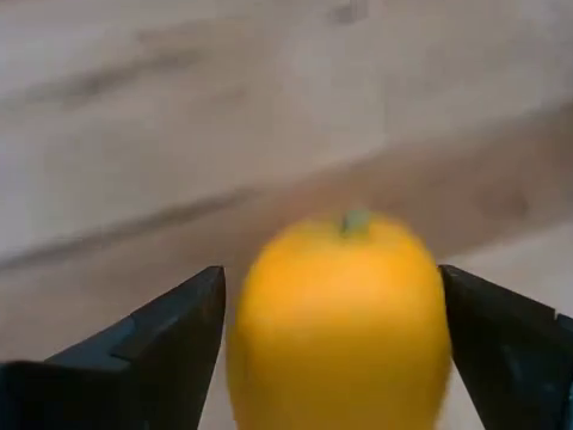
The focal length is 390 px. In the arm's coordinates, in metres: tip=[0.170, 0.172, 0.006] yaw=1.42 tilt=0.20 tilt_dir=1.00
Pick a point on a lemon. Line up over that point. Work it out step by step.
Lemon: at (258, 323)
Where the gripper would land: (336, 281)
Error right in the picture ≈ -0.024 m
Error up in the picture ≈ 0.003 m
Picture right, in the arm's axes = (cos(yaw), sin(yaw)) = (cos(1.42), sin(1.42)) = (0.150, 0.989)
Picture up, in the arm's axes = (-sin(yaw), cos(yaw)) = (-0.989, 0.150)
Move = error right * picture right + error up * picture up = -0.024 * (0.150, 0.989) + 0.003 * (-0.989, 0.150) = (-0.007, -0.023) m
Goal = tip + move = (0.170, 0.172) + (-0.007, -0.023) = (0.163, 0.149) m
Distance to move = sqrt((-0.007)^2 + (-0.023)^2) = 0.024 m
Lined up before moving (within 0.02 m)? 0.024 >= 0.02, so no
